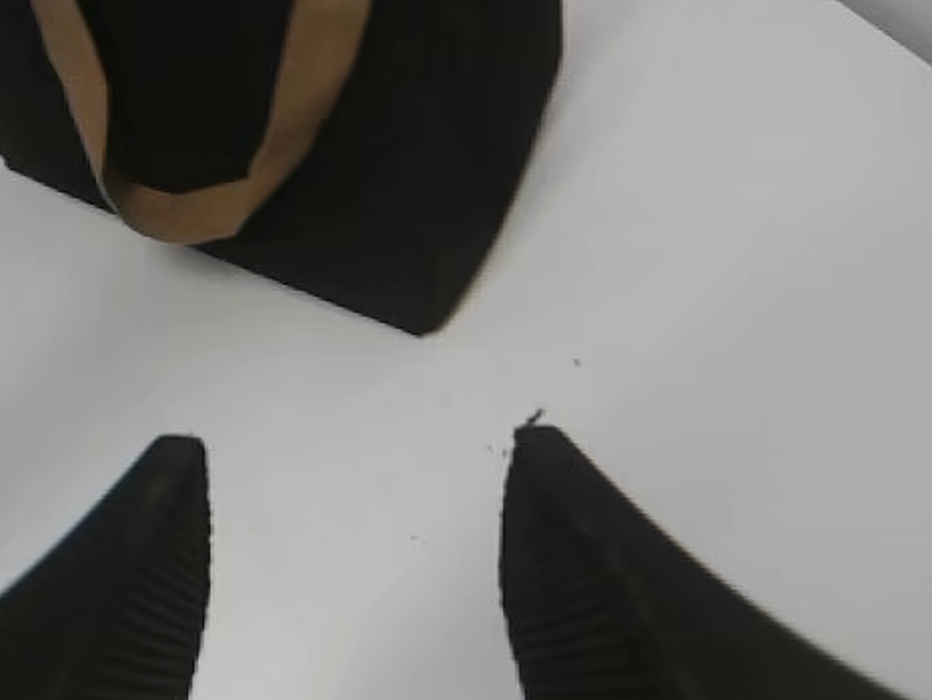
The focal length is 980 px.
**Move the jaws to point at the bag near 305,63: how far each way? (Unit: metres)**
Left by 0.014 m / up by 0.003 m

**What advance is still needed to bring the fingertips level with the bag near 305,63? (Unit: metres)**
0.278 m

